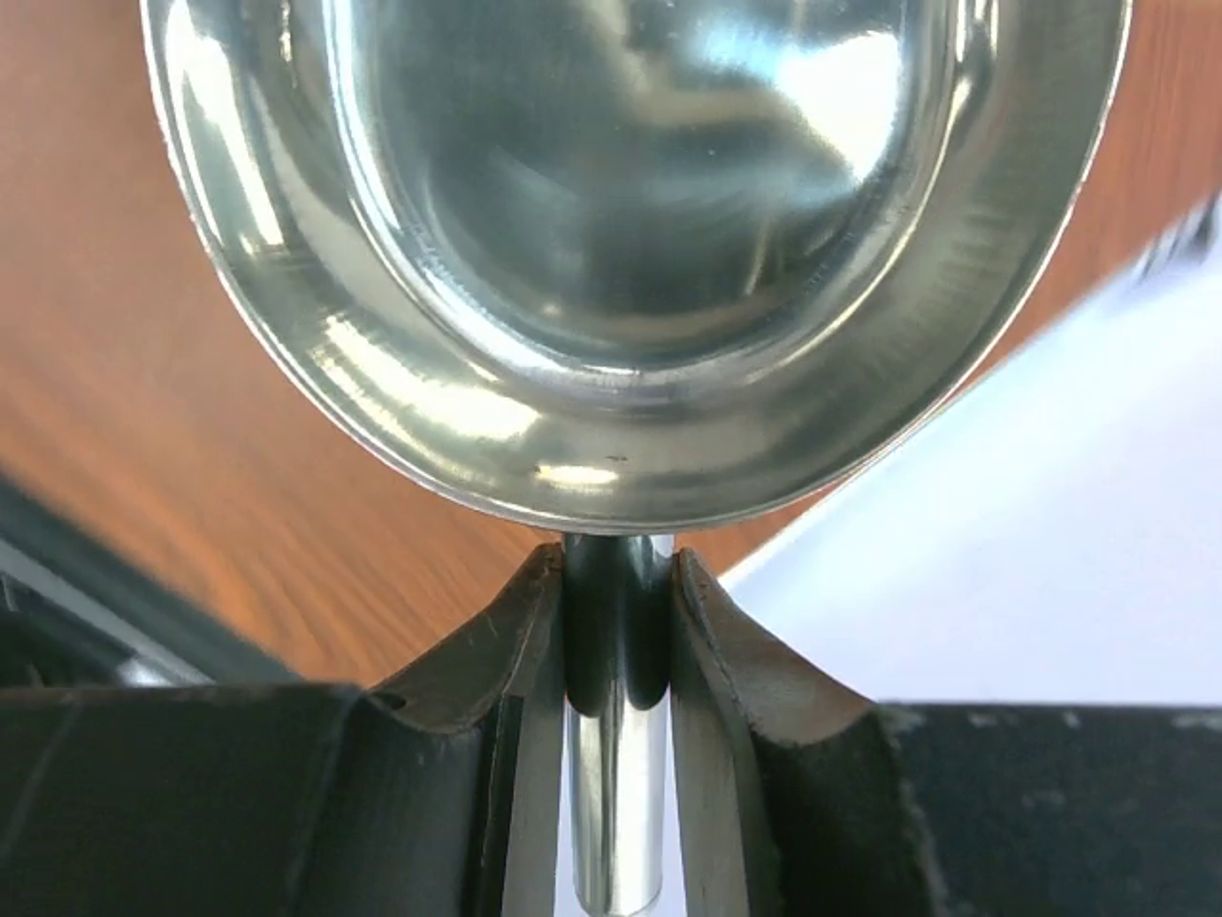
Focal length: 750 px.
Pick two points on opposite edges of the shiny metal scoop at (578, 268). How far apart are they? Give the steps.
Actual span ≈ 11.7 cm
Edge pixels: (218, 268), (1039, 268)
Span in the image = 1039 - 218 = 821 px
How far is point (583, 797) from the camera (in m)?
0.126
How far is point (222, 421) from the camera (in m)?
0.294
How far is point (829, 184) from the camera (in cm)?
11.9
